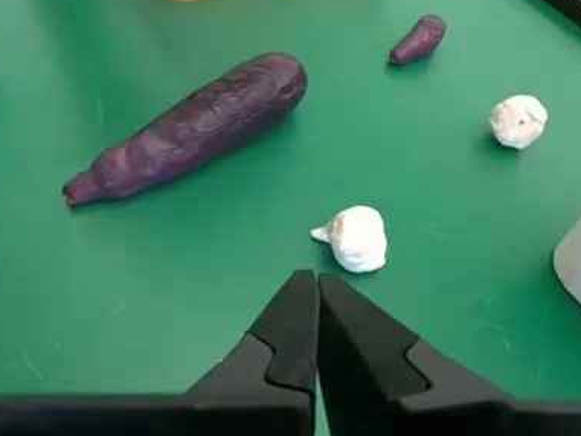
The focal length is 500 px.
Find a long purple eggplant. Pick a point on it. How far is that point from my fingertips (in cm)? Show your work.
Where the fingertips would meet: pixel (323, 288), depth ≈ 10.9 cm
Long purple eggplant: pixel (195, 122), depth ≈ 27.8 cm
Ahead = object depth - fingertip depth = 27.8 - 10.9 = 16.9 cm
Right of the fingertips ≈ -5.5 cm
Down from the fingertips ≈ -6.4 cm
Distance = √(ahead² + right² + down²) = √(16.9² + (-5.5)² + (-6.4)²) = 18.9 cm
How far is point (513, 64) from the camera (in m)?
0.391
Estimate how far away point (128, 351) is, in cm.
23.3
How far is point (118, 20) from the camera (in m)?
0.376
